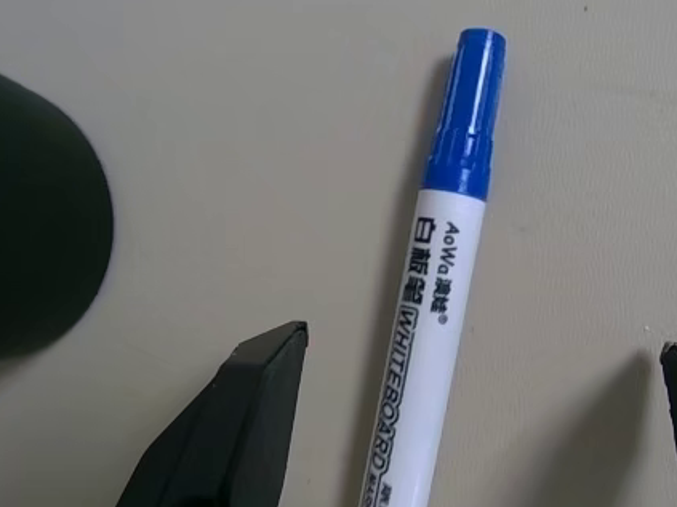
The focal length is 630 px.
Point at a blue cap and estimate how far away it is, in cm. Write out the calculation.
Position in the image: (460, 155)
Opposite edges: (455, 190), (478, 29)
Size in the image = √((478 − 455)² + (190 − 29)²) = 163 px
Real size ≈ 3.4 cm
Depth = focal length × real size ÷ size in the image = 630 × 3.4 ÷ 163 = 13.1 cm
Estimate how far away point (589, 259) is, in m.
0.136
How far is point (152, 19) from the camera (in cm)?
13.9
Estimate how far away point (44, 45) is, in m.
0.141
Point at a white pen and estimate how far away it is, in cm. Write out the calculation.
Position in the image: (453, 195)
Opposite edges: (393, 325), (459, 338)
Size in the image = √((459 − 393)² + (338 − 325)²) = 67 px
Real size ≈ 1.4 cm
Depth = focal length × real size ÷ size in the image = 630 × 1.4 ÷ 67 = 13.2 cm
